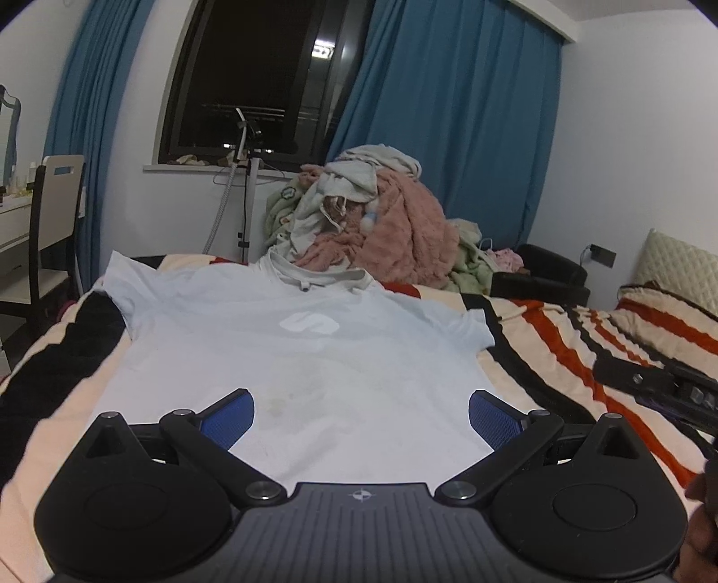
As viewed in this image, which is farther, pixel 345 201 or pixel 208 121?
pixel 208 121

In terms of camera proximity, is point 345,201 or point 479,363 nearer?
point 479,363

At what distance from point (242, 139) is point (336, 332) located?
121.8 cm

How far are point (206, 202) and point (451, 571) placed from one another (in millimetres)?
1911

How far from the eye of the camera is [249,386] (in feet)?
1.252

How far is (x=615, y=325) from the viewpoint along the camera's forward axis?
1.063 meters

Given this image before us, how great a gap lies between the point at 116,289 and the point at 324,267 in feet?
2.958

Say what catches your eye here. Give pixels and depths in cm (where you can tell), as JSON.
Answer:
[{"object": "striped blanket", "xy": [560, 340], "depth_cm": 75.2}, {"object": "bed", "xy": [54, 358]}, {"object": "white T-shirt", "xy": [292, 358], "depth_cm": 45.4}]

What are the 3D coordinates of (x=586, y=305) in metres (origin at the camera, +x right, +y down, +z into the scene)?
(1.240, -0.049, 1.576)

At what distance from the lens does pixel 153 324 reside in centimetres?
42.6

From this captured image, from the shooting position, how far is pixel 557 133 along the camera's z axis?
1776 millimetres

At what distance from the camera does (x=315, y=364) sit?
452mm

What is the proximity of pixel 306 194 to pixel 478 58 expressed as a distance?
142.2cm

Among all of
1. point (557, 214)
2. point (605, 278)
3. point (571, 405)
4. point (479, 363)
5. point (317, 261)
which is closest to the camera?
point (571, 405)

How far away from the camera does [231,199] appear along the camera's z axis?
1.485m

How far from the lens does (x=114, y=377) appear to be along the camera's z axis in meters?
0.312

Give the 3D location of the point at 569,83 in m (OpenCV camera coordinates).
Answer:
(1.427, -1.613, 1.585)

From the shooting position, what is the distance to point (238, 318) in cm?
51.7
